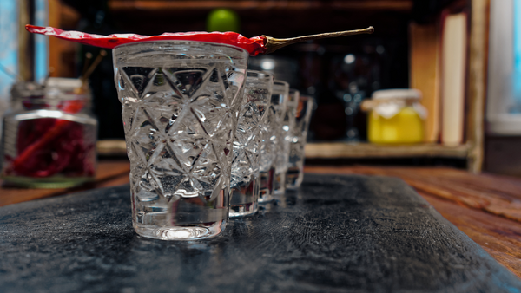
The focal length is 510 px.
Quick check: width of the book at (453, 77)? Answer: about 4 centimetres
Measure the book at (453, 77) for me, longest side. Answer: about 21 centimetres
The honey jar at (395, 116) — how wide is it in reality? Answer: about 8 centimetres
